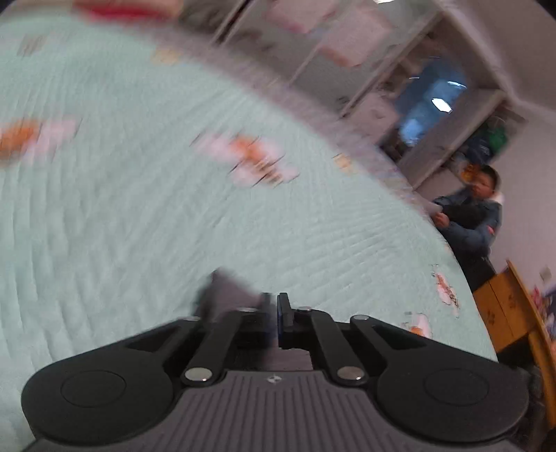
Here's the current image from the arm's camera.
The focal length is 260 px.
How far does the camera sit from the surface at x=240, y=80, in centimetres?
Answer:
69.1
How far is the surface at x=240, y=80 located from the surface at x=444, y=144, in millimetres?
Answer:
2385
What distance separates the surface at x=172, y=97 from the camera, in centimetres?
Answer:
36.0
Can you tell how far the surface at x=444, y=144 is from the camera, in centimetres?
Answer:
211.8
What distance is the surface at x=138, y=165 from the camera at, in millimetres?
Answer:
224
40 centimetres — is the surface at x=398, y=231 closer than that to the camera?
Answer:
nope
